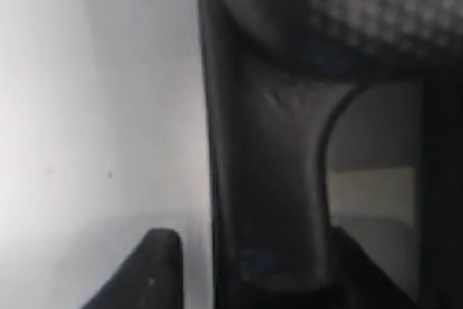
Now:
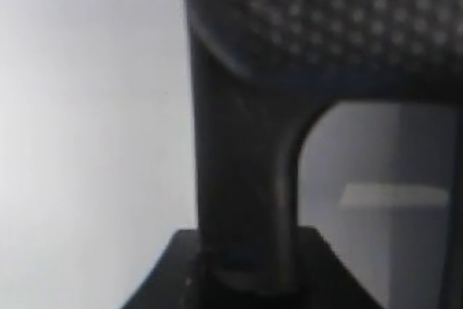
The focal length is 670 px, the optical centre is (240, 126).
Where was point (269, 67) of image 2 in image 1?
moved
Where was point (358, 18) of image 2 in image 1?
moved
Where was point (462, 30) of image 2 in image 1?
moved
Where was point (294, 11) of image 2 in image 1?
moved
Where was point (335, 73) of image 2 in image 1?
moved
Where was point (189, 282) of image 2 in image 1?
on the gripper
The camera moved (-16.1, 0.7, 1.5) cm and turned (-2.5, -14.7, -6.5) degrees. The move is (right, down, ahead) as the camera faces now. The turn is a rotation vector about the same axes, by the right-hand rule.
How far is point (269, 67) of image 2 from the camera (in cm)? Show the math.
In image 1: it moved, so can't triangulate
Estimated depth: about 7.6 cm
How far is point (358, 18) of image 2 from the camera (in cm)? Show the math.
In image 1: it moved, so can't triangulate
Estimated depth: about 7.3 cm
